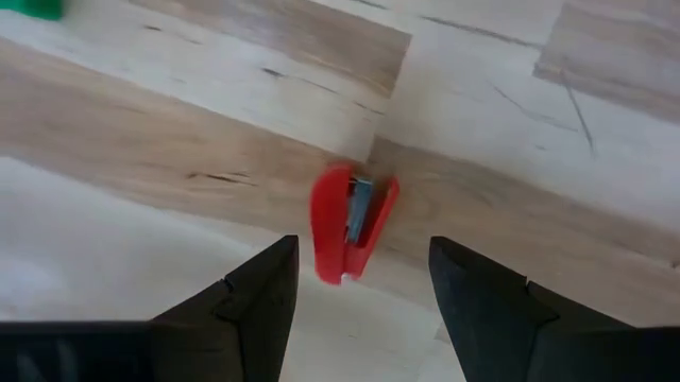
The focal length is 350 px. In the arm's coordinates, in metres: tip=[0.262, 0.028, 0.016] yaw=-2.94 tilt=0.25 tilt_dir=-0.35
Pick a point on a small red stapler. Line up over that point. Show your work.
Small red stapler: at (351, 221)
Where the gripper would land: (374, 253)
Offset right in the image ≈ -0.008 m
Offset up in the image ≈ 0.010 m
Image right, in the arm's axes = (cos(yaw), sin(yaw)) = (cos(-2.94), sin(-2.94)) = (-0.980, -0.200)
Image up, in the arm's axes = (-sin(yaw), cos(yaw)) = (0.200, -0.980)
Move = offset right × image right + offset up × image up = -0.008 × (-0.980, -0.200) + 0.010 × (0.200, -0.980) = (0.010, -0.008) m
New position = tip + move = (0.262, 0.028) + (0.010, -0.008) = (0.272, 0.020) m
Distance to move = √(0.010² + (-0.008)²) = 0.013 m
Lined up already (within 0.02 m)? 0.013 < 0.02, so yes
